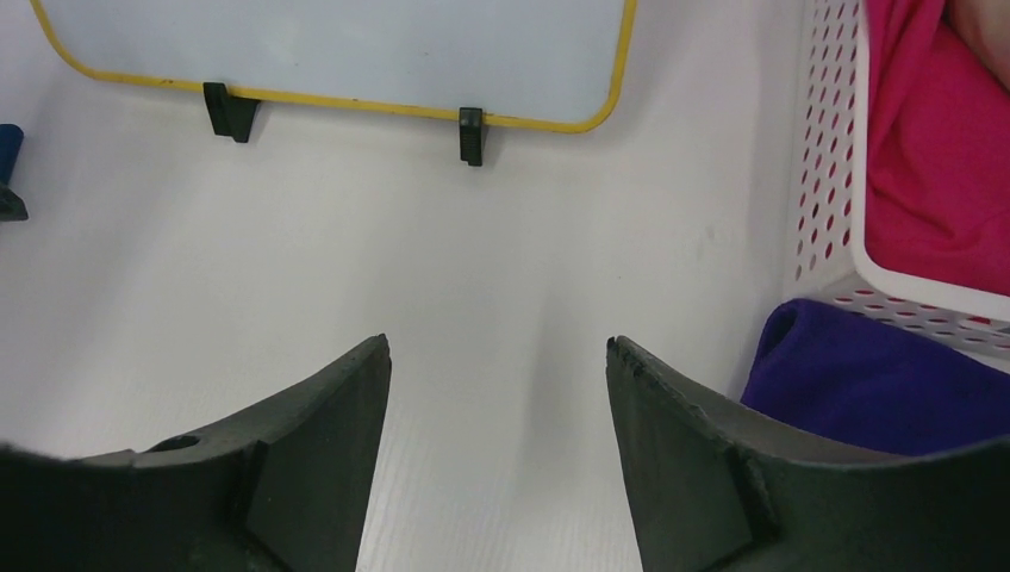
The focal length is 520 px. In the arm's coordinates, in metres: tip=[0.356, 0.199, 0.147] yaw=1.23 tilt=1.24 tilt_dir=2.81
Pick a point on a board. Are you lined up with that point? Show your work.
Board: pixel (521, 58)
Spot straight below the gripper: (505, 404)
Error right in the picture: about 0.010 m
Error up in the picture: about 0.173 m
Picture right, in the arm's axes = (cos(yaw), sin(yaw)) = (cos(1.23), sin(1.23)) = (0.334, 0.942)
Picture up, in the arm's axes = (-sin(yaw), cos(yaw)) = (-0.942, 0.334)
Move = error right * picture right + error up * picture up = 0.010 * (0.334, 0.942) + 0.173 * (-0.942, 0.334) = (-0.160, 0.067) m
Goal = tip + move = (0.356, 0.199) + (-0.160, 0.067) = (0.196, 0.266) m
Distance to move = sqrt((-0.160)^2 + 0.067^2) = 0.173 m
Lined up (within 0.02 m)? 0.173 >= 0.02, so no
